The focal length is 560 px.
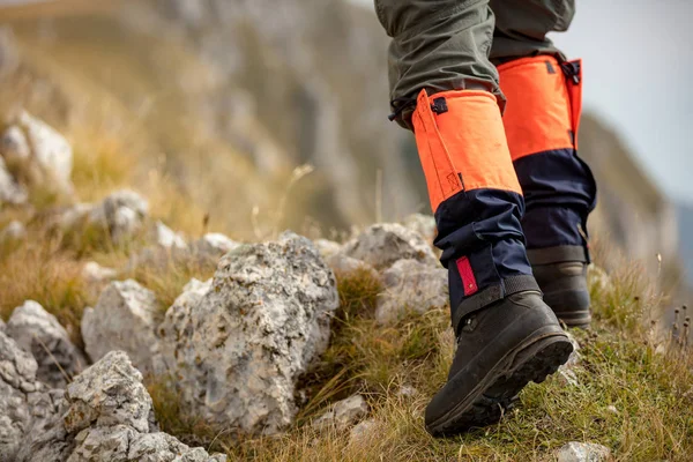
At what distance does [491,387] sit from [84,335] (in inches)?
85.4

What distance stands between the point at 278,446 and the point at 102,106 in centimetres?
529

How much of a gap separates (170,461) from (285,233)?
46.0 inches

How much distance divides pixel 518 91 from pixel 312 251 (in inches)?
43.8

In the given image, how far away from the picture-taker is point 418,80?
6.33 feet

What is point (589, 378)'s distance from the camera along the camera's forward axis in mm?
2104

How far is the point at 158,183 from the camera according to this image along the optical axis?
16.6 feet

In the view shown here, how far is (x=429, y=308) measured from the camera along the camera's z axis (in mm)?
2479

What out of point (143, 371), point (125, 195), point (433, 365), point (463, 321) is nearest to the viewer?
point (463, 321)

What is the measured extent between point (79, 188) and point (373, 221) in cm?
277

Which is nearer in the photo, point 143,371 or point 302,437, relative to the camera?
point 302,437

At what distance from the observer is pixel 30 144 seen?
508 centimetres

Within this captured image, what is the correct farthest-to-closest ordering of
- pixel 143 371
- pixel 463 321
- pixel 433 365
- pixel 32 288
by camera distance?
pixel 32 288 → pixel 143 371 → pixel 433 365 → pixel 463 321

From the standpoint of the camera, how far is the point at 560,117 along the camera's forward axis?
2.33 meters

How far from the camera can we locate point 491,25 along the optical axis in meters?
1.98

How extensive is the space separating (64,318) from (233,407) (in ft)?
4.73

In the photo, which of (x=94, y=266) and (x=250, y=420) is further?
(x=94, y=266)

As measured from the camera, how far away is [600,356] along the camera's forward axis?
2.24 m

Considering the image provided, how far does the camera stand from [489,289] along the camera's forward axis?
179 centimetres

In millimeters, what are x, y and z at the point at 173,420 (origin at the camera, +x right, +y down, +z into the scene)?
(-719, 792, 2354)

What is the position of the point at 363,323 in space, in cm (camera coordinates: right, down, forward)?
(7, 41, 252)

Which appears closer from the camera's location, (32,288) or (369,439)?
(369,439)

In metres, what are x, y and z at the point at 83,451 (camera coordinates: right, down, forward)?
(-0.89, 0.74, 1.91)
